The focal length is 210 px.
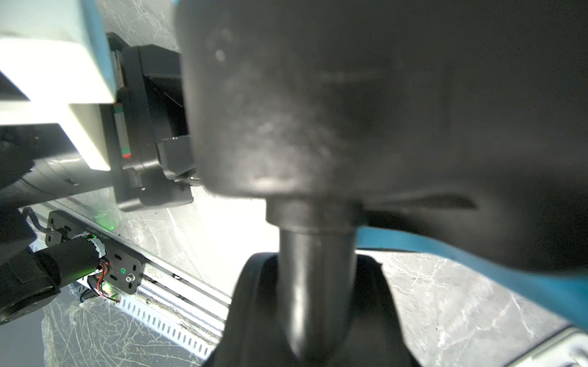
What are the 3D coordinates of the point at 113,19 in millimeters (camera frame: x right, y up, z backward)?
(-292, 222, -307)

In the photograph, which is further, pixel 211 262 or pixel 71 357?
pixel 71 357

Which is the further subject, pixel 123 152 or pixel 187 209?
pixel 187 209

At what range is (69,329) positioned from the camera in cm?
40.3

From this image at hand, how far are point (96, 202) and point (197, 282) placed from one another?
0.744ft

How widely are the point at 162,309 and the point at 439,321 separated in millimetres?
448

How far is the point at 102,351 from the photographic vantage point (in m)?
0.395

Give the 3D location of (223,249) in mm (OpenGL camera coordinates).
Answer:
(-135, -109, -329)

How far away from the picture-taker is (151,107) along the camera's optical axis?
0.368ft

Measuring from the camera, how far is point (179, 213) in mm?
336

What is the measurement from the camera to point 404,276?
28.6 cm

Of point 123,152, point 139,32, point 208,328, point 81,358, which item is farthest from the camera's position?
point 81,358

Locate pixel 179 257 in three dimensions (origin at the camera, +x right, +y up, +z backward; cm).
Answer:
(-21.8, -12.7, -34.7)

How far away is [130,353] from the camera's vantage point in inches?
15.09

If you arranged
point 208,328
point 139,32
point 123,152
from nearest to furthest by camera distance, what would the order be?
point 123,152 < point 139,32 < point 208,328

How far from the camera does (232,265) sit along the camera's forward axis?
33.0cm

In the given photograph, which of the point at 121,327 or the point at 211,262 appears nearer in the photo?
the point at 211,262

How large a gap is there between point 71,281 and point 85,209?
0.365 feet

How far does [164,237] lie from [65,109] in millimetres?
335

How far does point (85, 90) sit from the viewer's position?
0.073 meters

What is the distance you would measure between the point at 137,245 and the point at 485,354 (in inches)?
22.06

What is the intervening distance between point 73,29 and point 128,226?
1.321 ft

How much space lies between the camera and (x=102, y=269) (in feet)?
1.187
